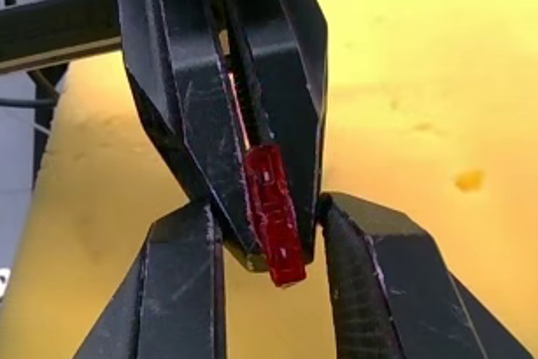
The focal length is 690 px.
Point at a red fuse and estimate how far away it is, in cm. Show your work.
Location: (270, 200)
Opposite edges: (258, 146), (287, 285)
Size in pixels = sqrt((287 - 258)^2 + (285 - 146)^2) = 142 px
Actual size ≈ 1.9 cm
Distance = focal length * actual size / size in pixels = 690 * 1.9 / 142 = 9.2 cm
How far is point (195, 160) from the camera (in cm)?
10.0
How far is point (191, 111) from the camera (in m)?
0.105
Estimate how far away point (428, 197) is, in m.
0.259
